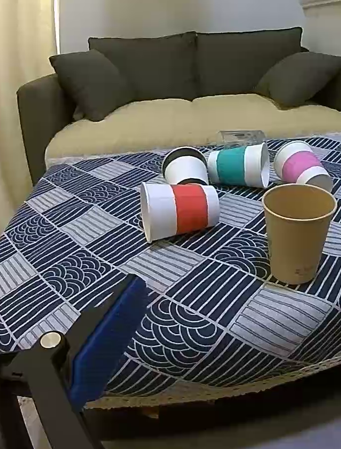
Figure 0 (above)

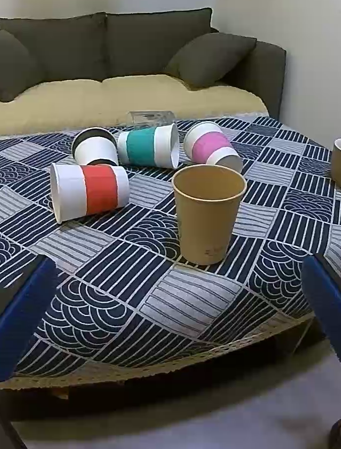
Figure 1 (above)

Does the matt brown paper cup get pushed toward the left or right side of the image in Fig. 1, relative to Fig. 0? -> Left
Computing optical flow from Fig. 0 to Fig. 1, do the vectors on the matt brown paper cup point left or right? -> Left
